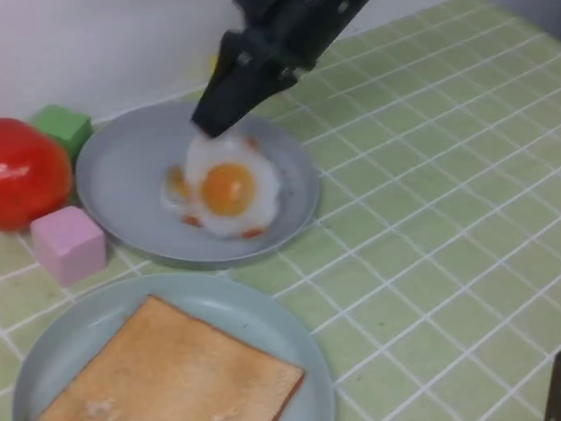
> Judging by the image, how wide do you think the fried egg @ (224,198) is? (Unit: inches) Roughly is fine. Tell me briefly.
About 3 in across.
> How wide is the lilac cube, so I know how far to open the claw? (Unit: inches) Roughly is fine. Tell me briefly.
That'd be about 2 in.
